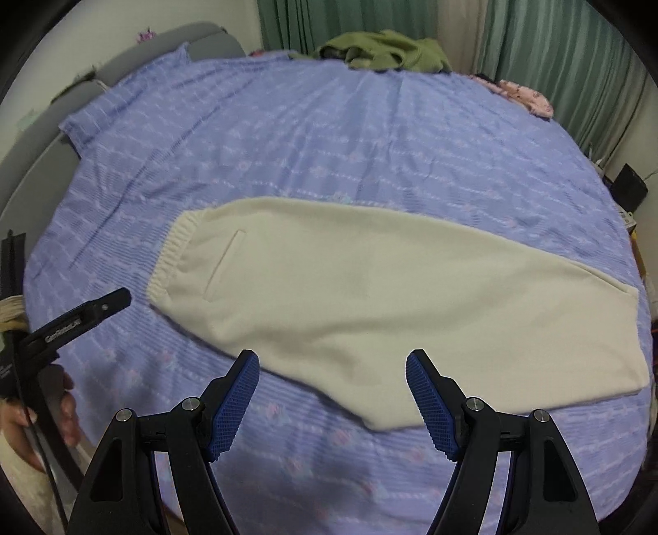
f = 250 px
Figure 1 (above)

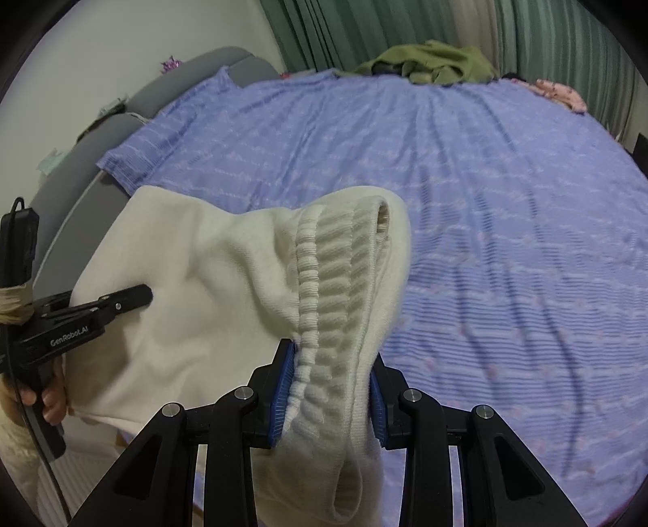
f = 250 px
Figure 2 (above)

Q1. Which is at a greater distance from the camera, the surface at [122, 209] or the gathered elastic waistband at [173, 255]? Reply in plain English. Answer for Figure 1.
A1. The surface at [122, 209] lies farther out.

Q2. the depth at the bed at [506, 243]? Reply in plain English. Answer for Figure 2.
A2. Roughly 30.6 centimeters.

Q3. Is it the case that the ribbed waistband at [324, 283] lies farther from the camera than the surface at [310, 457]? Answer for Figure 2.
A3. yes

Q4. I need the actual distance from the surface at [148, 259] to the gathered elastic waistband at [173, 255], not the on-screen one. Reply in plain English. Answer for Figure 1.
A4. Straight line: 10.6 centimeters.

